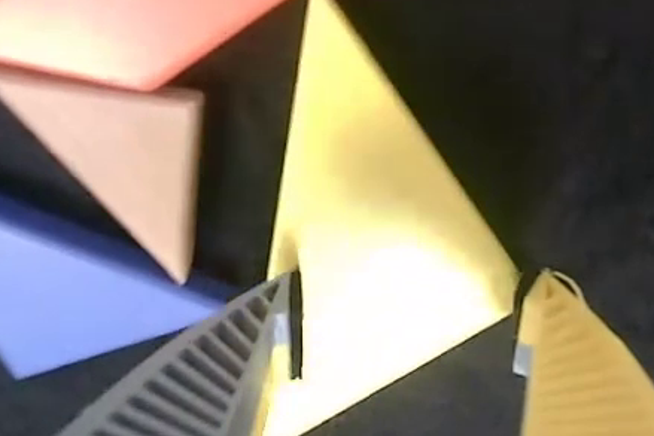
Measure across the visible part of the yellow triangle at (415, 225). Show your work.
Physical size ≈ 3.9 cm
Edges: (278, 218), (492, 230)
Size in the image = √((492 − 278)² + (230 − 218)²) = 214 px
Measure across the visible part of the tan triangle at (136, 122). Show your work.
Physical size ≈ 2.4 cm
Edges: (78, 179), (171, 89)
Size in the image = √((171 − 78)² + (179 − 89)²) = 129 px
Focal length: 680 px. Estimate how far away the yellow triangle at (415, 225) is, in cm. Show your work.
Distance from the camera = focal length × physical size ÷ size in the image = 680 × 3.9 ÷ 214 = 12.4 cm
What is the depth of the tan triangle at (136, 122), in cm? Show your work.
Distance from the camera = focal length × physical size ÷ size in the image = 680 × 2.4 ÷ 129 = 12.7 cm
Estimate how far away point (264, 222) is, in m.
0.13
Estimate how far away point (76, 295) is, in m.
0.13
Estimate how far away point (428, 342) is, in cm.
13.3
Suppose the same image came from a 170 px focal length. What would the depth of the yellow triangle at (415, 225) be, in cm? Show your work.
Distance from the camera = focal length × physical size ÷ size in the image = 170 × 3.9 ÷ 214 = 3.1 cm
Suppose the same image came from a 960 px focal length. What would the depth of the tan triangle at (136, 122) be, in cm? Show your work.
Distance from the camera = focal length × physical size ÷ size in the image = 960 × 2.4 ÷ 129 = 17.9 cm
